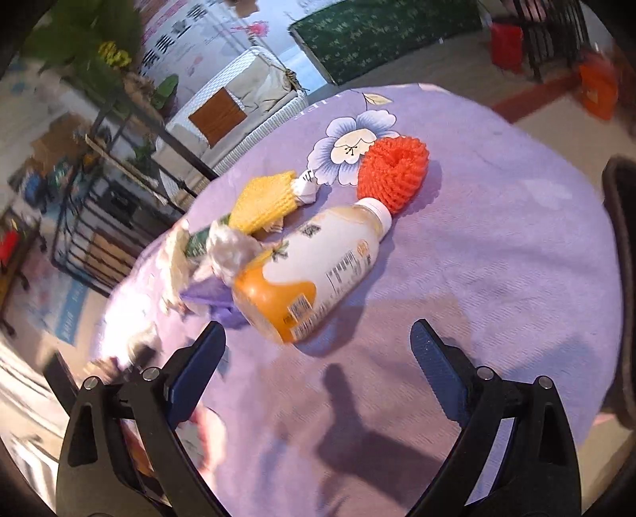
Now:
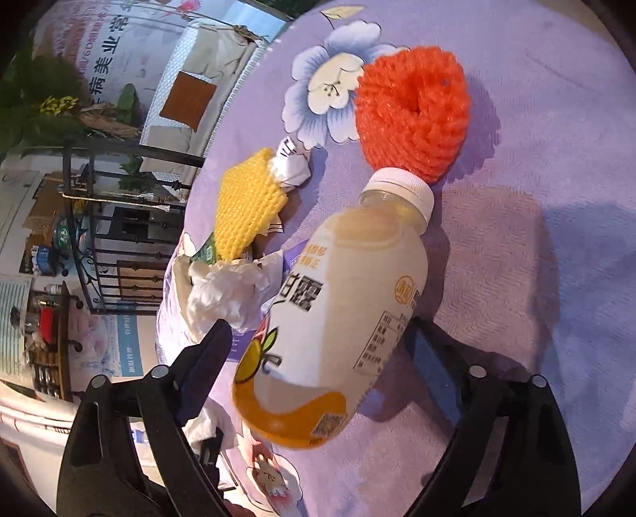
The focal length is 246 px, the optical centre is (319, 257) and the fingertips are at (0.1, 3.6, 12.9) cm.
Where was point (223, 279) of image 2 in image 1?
[239, 233]
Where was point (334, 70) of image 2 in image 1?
[356, 138]
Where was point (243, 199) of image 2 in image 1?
[264, 197]
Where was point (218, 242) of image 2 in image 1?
[232, 221]
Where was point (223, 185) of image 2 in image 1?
[249, 186]
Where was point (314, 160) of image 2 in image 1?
[321, 192]
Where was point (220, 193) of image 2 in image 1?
[244, 190]
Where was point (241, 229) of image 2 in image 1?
[255, 217]
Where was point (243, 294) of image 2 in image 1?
[246, 251]
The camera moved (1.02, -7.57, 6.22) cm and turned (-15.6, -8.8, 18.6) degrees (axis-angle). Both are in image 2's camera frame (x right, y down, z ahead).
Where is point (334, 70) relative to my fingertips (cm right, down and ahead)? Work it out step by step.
Same point in image 1: (356, 138)
Lens distortion: too large to triangulate
Estimated depth ≈ 16.7 cm
Right of the camera ≈ 1.3 cm
Down from the camera ≈ -16.2 cm
From the fingertips = (right, down, depth) − fingertips = (1.3, -16.2, 16.7) − (0.1, 3.6, 12.9) = (1.2, -19.8, 3.8) cm
Would closing now pinch that exact spot? no
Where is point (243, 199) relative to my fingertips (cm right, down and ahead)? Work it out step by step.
Same point in image 1: (264, 197)
Lens distortion: small
With the camera's turn undone = (264, 197) rotated by (15.6, 8.8, -18.6) degrees = (270, 140)
Disparity in y = 140 − 199 = -59 px
Pixels from centre = 140 − 257 = -117 px
Depth = (focal length × move down − pixels from centre × move ahead) / disparity = (246 × (-7.57) − (-117) × 6.22) / (-59) = (-1862.22 − (-727.74)) / (-59) = -1134.48 / (-59) = 19.2 cm
Right of the camera ≈ -6.3 cm
Down from the camera ≈ -4.8 cm
From the fingertips = (right, down, depth) − fingertips = (-6.3, -4.8, 19.2) − (0.1, 3.6, 12.9) = (-6.4, -8.4, 6.3) cm
Would closing now pinch that exact spot? no
